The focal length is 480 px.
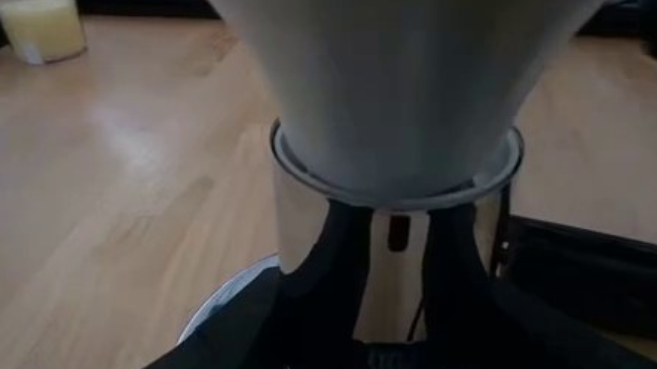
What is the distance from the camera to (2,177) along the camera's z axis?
0.213 metres

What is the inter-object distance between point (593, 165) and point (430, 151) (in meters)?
0.196

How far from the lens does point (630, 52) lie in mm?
360

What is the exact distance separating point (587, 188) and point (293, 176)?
18.3cm

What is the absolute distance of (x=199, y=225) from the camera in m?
0.187

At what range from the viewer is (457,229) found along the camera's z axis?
0.072 m

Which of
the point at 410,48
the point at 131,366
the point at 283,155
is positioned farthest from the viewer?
the point at 131,366

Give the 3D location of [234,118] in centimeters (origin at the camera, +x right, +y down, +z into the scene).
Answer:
(-5.0, -3.5, 25.9)

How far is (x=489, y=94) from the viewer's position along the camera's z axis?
0.204ft

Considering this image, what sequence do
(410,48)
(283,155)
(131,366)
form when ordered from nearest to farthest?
1. (410,48)
2. (283,155)
3. (131,366)

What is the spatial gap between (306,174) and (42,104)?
0.835 feet

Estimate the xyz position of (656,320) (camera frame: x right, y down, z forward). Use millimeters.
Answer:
(96, 40, 137)

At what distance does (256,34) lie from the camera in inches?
2.43

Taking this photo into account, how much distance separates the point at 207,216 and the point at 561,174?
160 millimetres

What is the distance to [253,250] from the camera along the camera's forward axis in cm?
17.6

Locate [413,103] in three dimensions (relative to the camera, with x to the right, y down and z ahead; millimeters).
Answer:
(11, -10, 61)

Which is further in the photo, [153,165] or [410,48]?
[153,165]

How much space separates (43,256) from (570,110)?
273mm

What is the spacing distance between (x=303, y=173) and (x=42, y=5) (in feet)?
1.013

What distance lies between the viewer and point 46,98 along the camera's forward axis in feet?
0.913

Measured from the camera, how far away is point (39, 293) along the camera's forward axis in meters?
0.158

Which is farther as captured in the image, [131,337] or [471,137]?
[131,337]

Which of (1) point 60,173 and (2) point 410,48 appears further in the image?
(1) point 60,173
